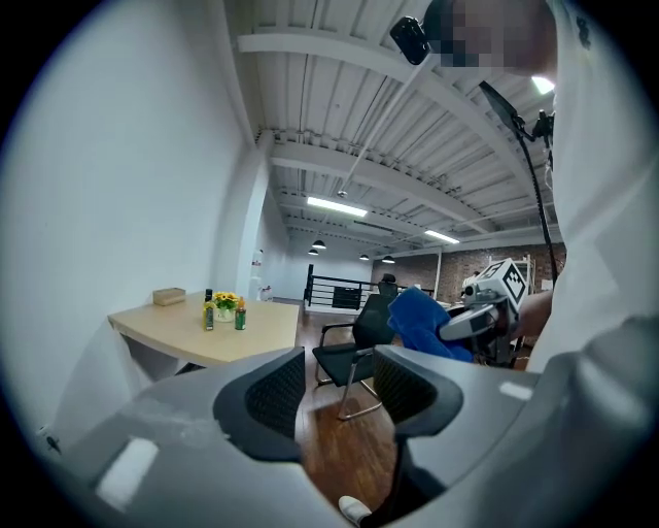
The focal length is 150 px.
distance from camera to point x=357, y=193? approx. 335.0 centimeters
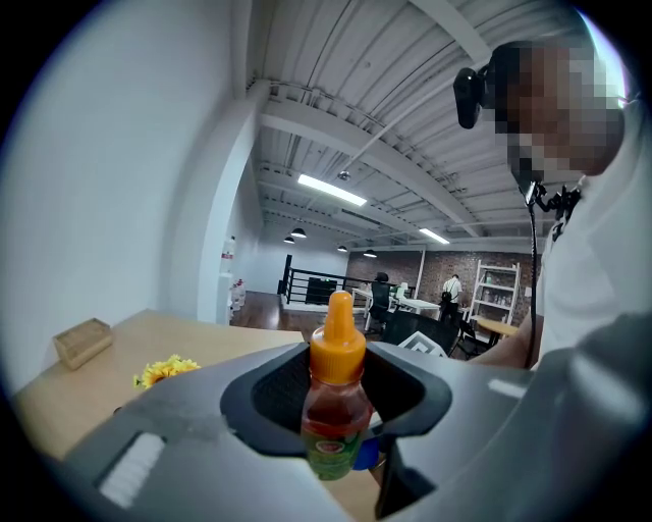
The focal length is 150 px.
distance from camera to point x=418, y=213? approx. 360.8 centimeters
